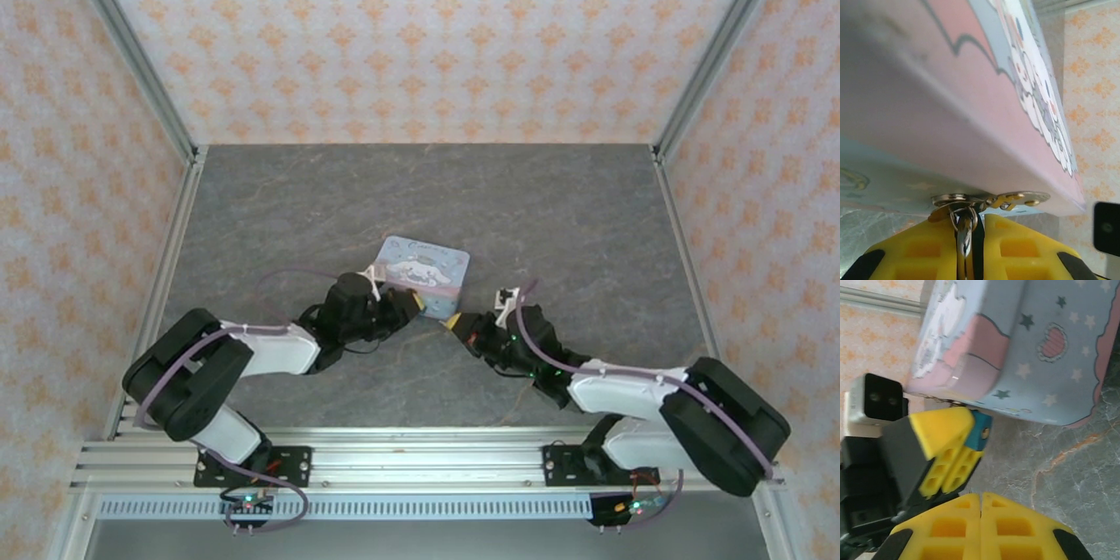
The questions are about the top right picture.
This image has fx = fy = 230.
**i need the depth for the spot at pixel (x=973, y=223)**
The depth is 65mm.

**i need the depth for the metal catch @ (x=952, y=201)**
The depth is 71mm.

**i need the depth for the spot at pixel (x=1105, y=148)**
The depth is 628mm.

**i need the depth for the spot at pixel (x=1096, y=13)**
The depth is 665mm.

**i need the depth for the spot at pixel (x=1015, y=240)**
The depth is 71mm.

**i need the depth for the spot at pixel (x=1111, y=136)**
The depth is 624mm.

